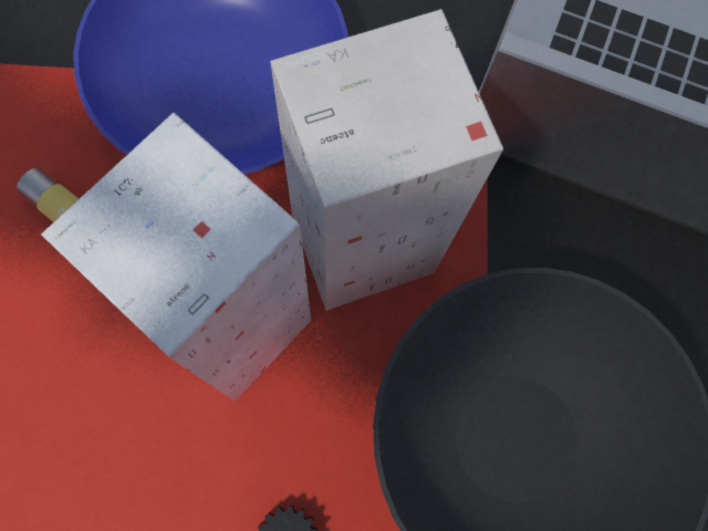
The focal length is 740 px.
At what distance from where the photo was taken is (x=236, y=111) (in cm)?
49.6

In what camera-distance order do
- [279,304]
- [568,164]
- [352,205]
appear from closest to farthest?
[352,205] → [279,304] → [568,164]

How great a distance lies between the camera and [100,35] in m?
0.48

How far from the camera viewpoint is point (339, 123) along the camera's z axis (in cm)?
28.7

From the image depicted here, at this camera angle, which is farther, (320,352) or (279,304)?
(320,352)

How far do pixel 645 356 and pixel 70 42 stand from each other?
426 mm

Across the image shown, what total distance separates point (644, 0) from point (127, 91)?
362 mm

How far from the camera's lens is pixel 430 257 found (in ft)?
1.40

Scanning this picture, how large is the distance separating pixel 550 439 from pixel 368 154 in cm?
24.8

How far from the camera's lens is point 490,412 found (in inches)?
17.73

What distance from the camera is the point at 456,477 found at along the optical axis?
43.8 centimetres

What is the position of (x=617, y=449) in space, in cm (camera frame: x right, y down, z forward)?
(15.6, 10.9, 43.7)

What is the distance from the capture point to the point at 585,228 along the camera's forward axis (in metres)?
0.49

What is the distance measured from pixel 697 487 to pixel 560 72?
0.788ft

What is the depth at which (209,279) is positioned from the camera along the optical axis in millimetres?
269

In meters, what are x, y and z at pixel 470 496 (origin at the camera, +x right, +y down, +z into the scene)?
(0.069, 0.136, 0.435)

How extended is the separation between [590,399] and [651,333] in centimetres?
6.3

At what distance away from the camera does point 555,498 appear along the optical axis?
0.44 m

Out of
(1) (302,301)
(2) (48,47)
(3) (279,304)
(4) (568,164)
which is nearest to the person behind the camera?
(3) (279,304)

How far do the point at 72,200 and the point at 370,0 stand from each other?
0.812 feet

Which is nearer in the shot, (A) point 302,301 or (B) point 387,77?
(B) point 387,77

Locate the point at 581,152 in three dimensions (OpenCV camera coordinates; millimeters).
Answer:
(123, -61, 400)
